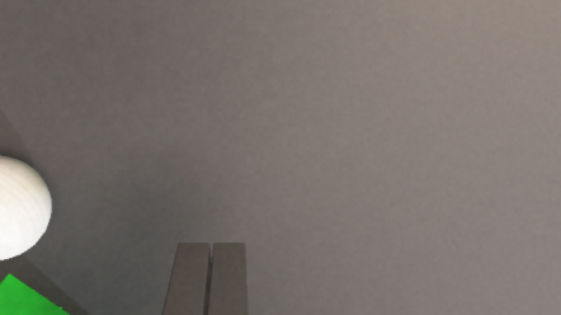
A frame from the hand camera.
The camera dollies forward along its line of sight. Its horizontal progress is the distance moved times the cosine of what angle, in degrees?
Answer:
57°
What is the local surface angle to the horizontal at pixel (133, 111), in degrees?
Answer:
0°
